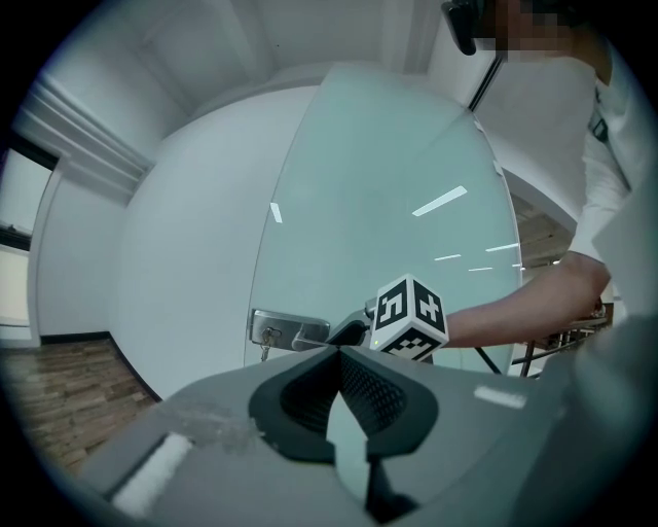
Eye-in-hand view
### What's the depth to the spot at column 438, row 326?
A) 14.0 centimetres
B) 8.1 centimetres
A) 14.0 centimetres

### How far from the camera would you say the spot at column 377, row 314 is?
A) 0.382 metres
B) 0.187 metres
B) 0.187 metres

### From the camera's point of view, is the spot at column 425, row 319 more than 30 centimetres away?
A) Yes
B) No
B) No

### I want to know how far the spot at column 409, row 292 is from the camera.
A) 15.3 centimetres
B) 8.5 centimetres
A) 15.3 centimetres

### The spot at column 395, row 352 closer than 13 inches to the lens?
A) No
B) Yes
B) Yes

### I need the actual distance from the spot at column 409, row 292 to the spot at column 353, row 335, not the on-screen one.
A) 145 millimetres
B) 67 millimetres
A) 145 millimetres

